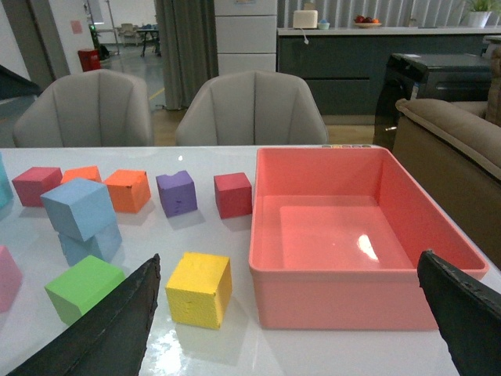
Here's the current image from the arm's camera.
1. the blue block located at (79, 207) how wide
A rough figure will do. Tell me briefly.
Somewhere near 82 mm.
2. Calculate the distance from the yellow cube located at (199, 285) to the blue block located at (79, 207). A rough figure will do. Answer in a sentence.
The distance is about 198 mm.
3. What's nearer the camera in this picture, the blue block located at (79, 207) or the pink tub? Answer in a sentence.
The blue block is closer to the camera.
